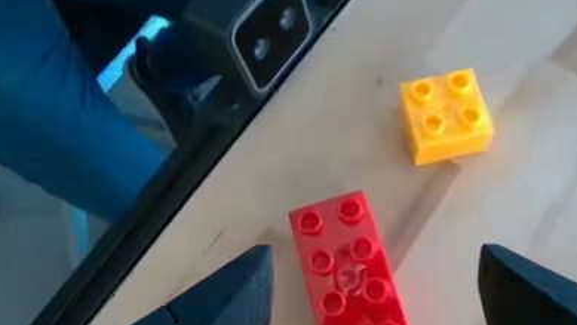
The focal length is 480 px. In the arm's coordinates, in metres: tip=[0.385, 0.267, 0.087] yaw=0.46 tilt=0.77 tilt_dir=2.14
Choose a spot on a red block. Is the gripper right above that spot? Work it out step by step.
Red block: at (352, 282)
Where the gripper would land: (385, 312)
Error right in the image ≈ -0.012 m
Error up in the image ≈ 0.010 m
Image right, in the arm's axes = (cos(yaw), sin(yaw)) = (cos(0.46), sin(0.46)) = (0.896, 0.444)
Image up, in the arm's axes = (-sin(yaw), cos(yaw)) = (-0.444, 0.896)
Move = error right × image right + error up × image up = -0.012 × (0.896, 0.444) + 0.010 × (-0.444, 0.896) = (-0.015, 0.004) m
Goal = tip + move = (0.385, 0.267) + (-0.015, 0.004) = (0.370, 0.271) m
Length of the move = √((-0.015)² + 0.004²) = 0.016 m
Lined up (within 0.02 m)? 0.016 < 0.02, so yes
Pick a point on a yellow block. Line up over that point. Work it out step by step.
Yellow block: at (445, 117)
Where the gripper would land: (385, 312)
Error right in the image ≈ 0.027 m
Error up in the image ≈ 0.077 m
Image right, in the arm's axes = (cos(yaw), sin(yaw)) = (cos(0.46), sin(0.46)) = (0.896, 0.444)
Image up, in the arm's axes = (-sin(yaw), cos(yaw)) = (-0.444, 0.896)
Move = error right × image right + error up × image up = 0.027 × (0.896, 0.444) + 0.077 × (-0.444, 0.896) = (-0.010, 0.081) m
Goal = tip + move = (0.385, 0.267) + (-0.010, 0.081) = (0.375, 0.348) m
Length of the move = √((-0.010)² + 0.081²) = 0.082 m
Lined up already (within 0.02 m)? 0.082 ≥ 0.02, so no
